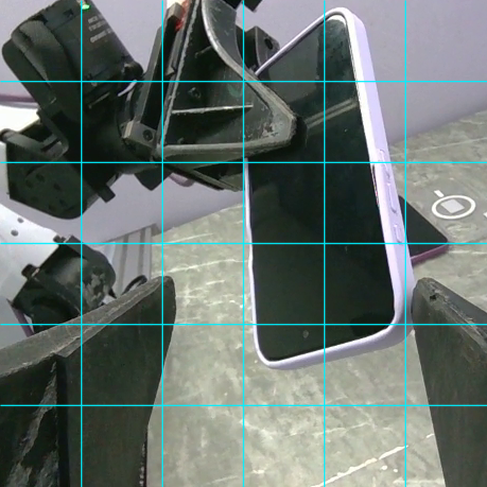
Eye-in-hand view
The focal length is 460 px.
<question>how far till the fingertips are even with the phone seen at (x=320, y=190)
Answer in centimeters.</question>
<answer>The along-axis distance from the fingertips to the phone seen at (x=320, y=190) works out to 5.0 centimetres.</answer>
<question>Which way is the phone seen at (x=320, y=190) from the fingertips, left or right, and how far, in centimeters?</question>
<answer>With respect to the gripper tips, the lateral displacement of the phone seen at (x=320, y=190) is 0.9 centimetres right.</answer>
